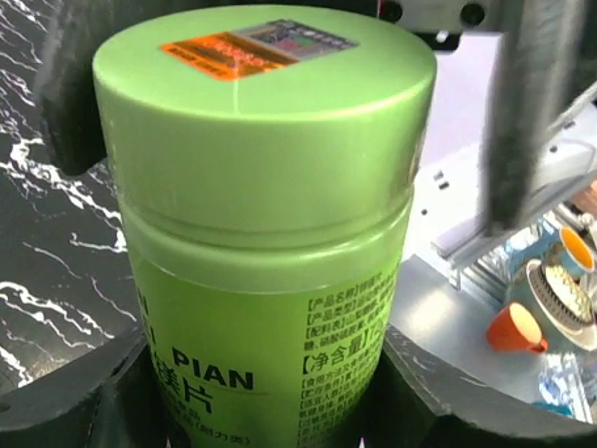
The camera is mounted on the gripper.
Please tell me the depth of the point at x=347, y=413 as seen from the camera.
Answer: 102 millimeters
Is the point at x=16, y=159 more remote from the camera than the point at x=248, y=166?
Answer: yes
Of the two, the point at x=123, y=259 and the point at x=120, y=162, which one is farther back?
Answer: the point at x=123, y=259
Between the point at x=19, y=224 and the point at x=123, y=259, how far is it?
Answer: 91 millimeters
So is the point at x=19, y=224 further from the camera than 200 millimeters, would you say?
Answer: yes
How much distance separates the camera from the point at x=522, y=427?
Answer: 64 millimeters
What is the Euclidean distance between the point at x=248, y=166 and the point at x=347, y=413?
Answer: 63 millimeters
